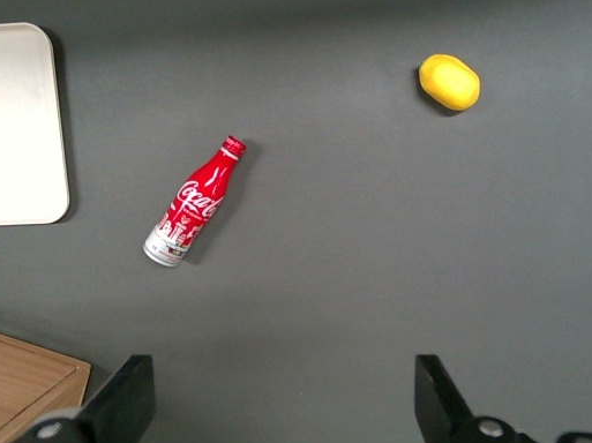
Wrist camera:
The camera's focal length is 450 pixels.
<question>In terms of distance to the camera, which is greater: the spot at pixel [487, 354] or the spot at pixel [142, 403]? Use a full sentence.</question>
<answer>For the spot at pixel [487, 354] versus the spot at pixel [142, 403], the deeper object is the spot at pixel [487, 354].</answer>
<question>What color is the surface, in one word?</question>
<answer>Gray</answer>
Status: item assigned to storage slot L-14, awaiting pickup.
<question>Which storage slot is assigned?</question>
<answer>The assigned storage slot is L-14.</answer>
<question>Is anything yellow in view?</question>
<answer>Yes, a yellow object.</answer>
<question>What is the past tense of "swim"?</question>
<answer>It's "swam".</answer>
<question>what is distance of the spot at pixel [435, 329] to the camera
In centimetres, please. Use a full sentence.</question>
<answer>Looking through the camera, the spot at pixel [435, 329] is about 63.2 centimeters away.</answer>
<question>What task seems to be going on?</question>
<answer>A robot gripper seems to be getting ready to pick up an object.</answer>
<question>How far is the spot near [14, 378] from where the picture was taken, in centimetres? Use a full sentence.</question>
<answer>The spot near [14, 378] sits 59.4 centimeters from the camera.</answer>
